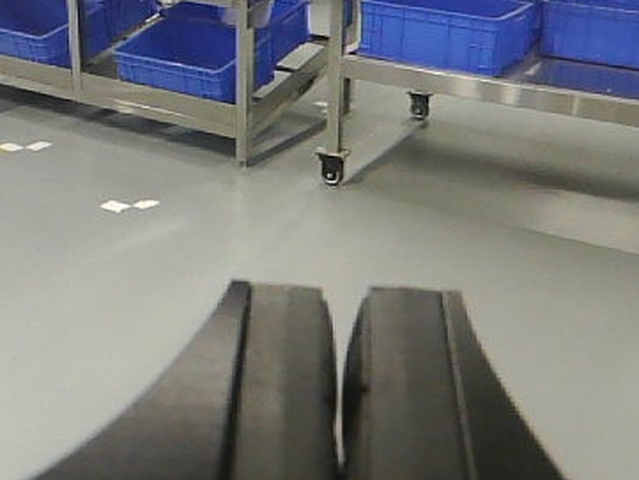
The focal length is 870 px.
What is the true 3D distance from the spot at [156, 255] to the spot at [542, 218]?
A. 1.01 m
B. 0.57 m
C. 3.14 m
D. 1.78 m
Answer:
A
What's the distance to the spot at [618, 11] from the camera position?
A. 2.32 m
B. 1.11 m
C. 4.85 m
Answer:
A
How far off is the spot at [636, 390] from whoever took this picture?
A. 1.67 m
B. 2.88 m
Answer:
A
the camera and the spot at [542, 218] less than 4.6 m apart?
A. No
B. Yes
Answer:
B
What distance separates the spot at [618, 11] from the spot at [161, 156]?
A. 0.28 m
B. 1.34 m
C. 0.13 m
D. 0.62 m
Answer:
B
Tell me which of the spot at [156, 255] and the spot at [126, 55] sits nearer to the lens.
A. the spot at [156, 255]
B. the spot at [126, 55]
Answer:
A
What's the depth of the spot at [161, 156] in this frame?
A. 1.21 m
B. 2.56 m
Answer:
B
Any idea how far the spot at [636, 390] is from the spot at [388, 57]?
A. 0.61 m
B. 1.07 m
C. 1.88 m
D. 0.35 m
Answer:
B
